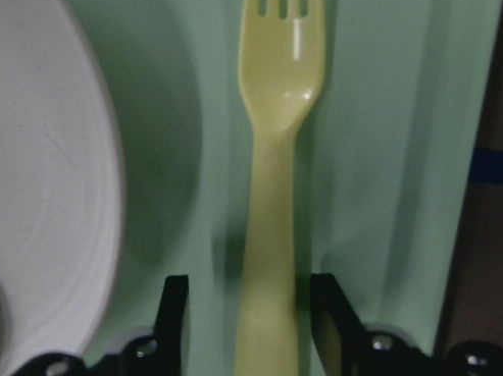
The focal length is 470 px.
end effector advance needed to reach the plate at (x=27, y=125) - 1.3 cm
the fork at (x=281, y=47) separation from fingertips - 8.6 cm
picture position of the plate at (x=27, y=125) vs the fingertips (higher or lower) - higher
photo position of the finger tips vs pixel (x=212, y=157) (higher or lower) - lower
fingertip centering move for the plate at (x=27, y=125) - 7.8 cm to the left, then 5.9 cm up
